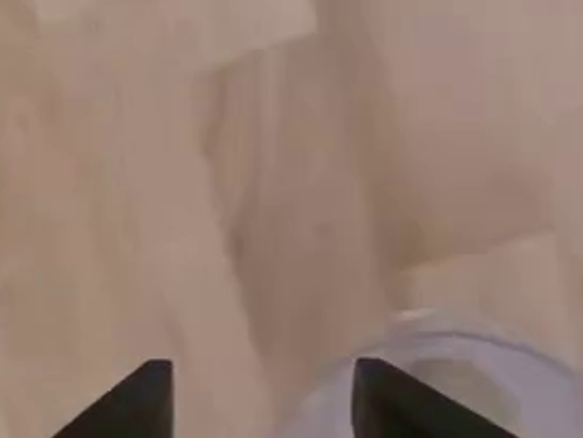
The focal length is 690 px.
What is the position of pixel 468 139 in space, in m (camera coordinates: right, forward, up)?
(0.051, 0.212, 0.023)

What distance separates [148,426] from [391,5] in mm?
172

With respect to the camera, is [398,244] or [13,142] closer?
[398,244]

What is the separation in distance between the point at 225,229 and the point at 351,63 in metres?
0.064

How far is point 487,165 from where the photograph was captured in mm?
211

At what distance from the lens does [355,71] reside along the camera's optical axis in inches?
8.63

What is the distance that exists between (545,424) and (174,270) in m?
0.121

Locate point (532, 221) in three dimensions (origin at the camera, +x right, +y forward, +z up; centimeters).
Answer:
(6.8, 20.7, -0.1)

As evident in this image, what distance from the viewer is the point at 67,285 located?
0.231 metres

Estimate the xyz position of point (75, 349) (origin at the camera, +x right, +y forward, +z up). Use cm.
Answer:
(-7.4, 23.0, -4.5)

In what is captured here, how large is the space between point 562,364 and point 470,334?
0.026 metres

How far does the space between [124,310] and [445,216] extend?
0.107 m

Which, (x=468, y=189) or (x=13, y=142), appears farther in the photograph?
(x=13, y=142)

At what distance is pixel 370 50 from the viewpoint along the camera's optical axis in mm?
219

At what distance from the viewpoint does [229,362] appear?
22.0cm

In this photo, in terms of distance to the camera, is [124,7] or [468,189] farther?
[124,7]

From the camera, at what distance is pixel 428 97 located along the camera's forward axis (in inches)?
8.46

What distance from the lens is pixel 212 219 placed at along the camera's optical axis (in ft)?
0.735

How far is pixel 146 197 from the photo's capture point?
8.99 inches

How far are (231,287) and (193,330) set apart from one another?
0.019 meters

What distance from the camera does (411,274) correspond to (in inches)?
8.36
